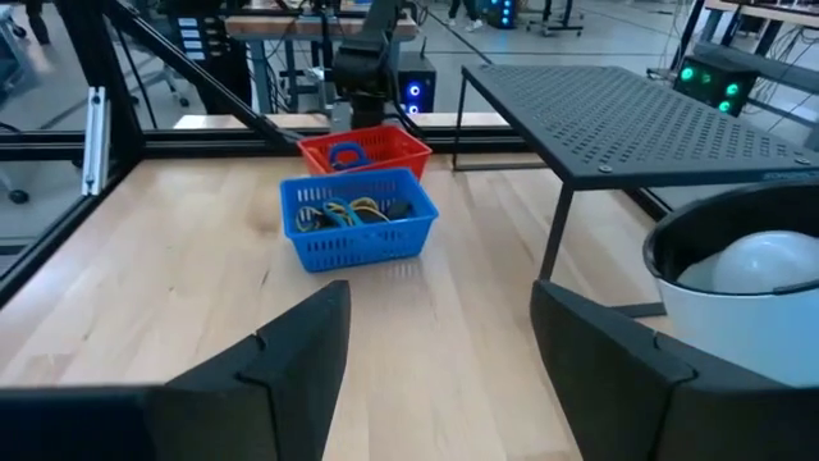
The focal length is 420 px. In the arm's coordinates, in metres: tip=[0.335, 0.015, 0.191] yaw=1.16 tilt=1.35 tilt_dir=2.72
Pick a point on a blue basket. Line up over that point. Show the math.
Blue basket: at (339, 247)
Where the gripper would land: below the image
Error right in the image: about -0.075 m
Error up in the image: about 0.255 m
Image right, in the arm's axes = (cos(yaw), sin(yaw)) = (cos(1.16), sin(1.16)) = (0.399, 0.917)
Image up, in the arm's axes = (-sin(yaw), cos(yaw)) = (-0.917, 0.399)
Move = error right * image right + error up * image up = -0.075 * (0.399, 0.917) + 0.255 * (-0.917, 0.399) = (-0.264, 0.033) m
Target = tip + move = (0.335, 0.015) + (-0.264, 0.033) = (0.071, 0.048) m
Distance to move = sqrt((-0.264)^2 + 0.033^2) = 0.266 m
Lined up before the move (within 0.02 m)? 0.266 >= 0.02, so no
